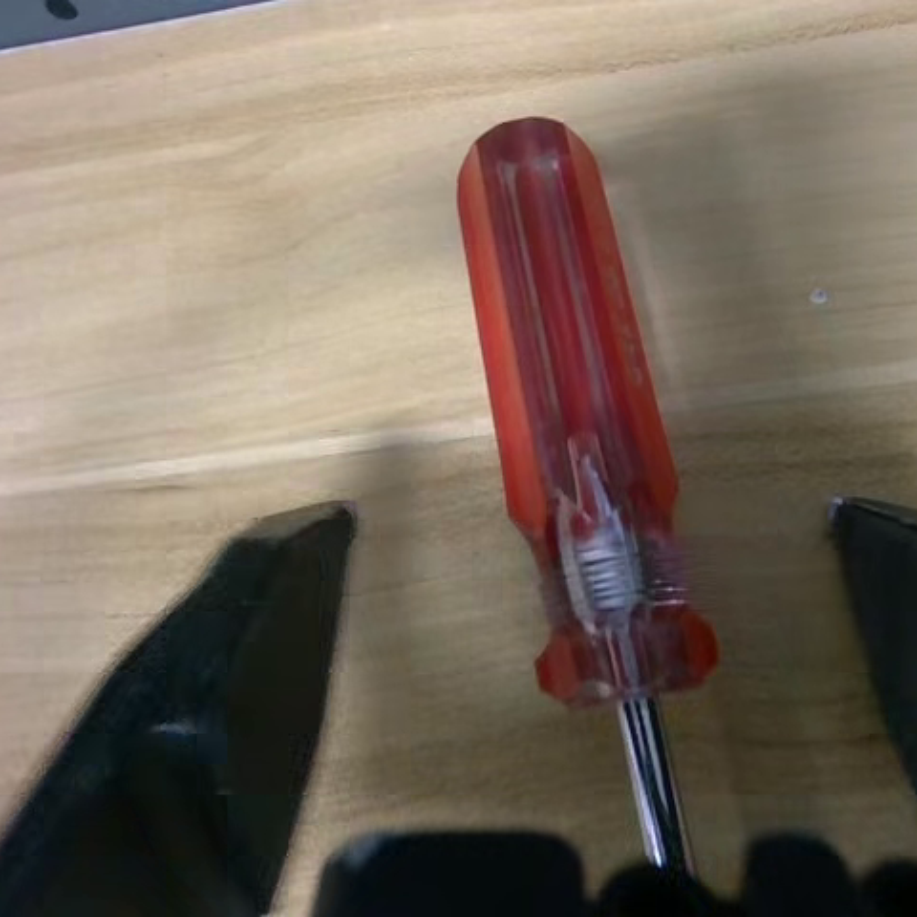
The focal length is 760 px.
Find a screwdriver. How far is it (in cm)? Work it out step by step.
Pixel: (591, 476)
Endpoints: (511, 517), (674, 478)
Apparent size = √((674 − 511)² + (517 − 478)²) = 168 px
Actual size ≈ 2.3 cm
Distance = focal length × actual size ÷ apparent size = 760 × 2.3 ÷ 168 = 10.4 cm
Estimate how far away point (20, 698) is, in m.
0.121
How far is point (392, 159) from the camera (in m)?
0.145
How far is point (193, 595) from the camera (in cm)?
7.2
